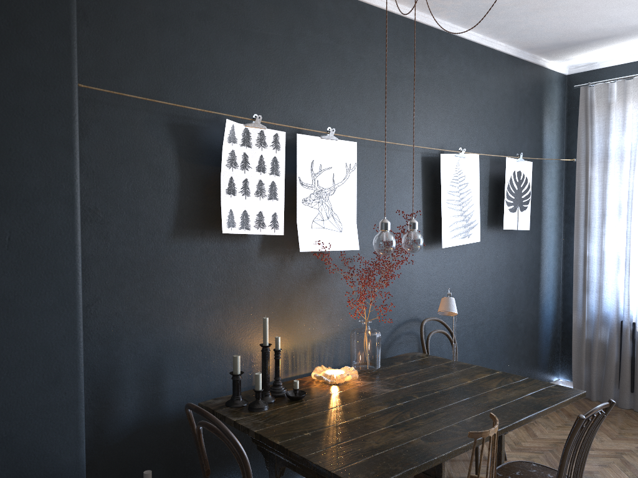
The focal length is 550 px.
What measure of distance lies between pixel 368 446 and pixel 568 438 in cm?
86

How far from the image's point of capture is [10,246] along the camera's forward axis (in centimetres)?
195

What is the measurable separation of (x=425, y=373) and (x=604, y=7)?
2676 millimetres

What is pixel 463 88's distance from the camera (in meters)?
4.12

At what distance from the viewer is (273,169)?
2.92m

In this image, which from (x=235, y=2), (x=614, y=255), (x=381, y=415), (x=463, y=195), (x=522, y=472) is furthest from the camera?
(x=614, y=255)

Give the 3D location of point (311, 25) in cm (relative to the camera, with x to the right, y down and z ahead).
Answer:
(-4, -128, 316)

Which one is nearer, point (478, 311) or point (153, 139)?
point (153, 139)

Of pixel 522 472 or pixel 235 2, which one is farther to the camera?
pixel 235 2

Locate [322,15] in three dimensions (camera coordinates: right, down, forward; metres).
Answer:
(0.02, -1.35, 3.21)

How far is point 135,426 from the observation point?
8.48ft

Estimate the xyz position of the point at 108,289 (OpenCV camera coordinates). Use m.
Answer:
(-0.94, 0.19, 2.48)

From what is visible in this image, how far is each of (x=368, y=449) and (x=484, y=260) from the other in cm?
264

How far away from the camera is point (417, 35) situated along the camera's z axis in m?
3.76

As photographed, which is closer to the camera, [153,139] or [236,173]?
[153,139]

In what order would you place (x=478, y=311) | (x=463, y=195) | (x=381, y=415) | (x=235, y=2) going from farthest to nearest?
(x=478, y=311)
(x=463, y=195)
(x=235, y=2)
(x=381, y=415)

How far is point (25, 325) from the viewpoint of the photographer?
78.4 inches

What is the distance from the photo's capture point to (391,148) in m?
3.64

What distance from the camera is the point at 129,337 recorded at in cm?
255

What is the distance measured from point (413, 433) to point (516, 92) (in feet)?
11.0

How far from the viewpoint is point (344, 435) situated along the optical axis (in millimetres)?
2243

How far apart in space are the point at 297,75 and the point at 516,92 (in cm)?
232

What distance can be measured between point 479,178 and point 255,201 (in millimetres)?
2166
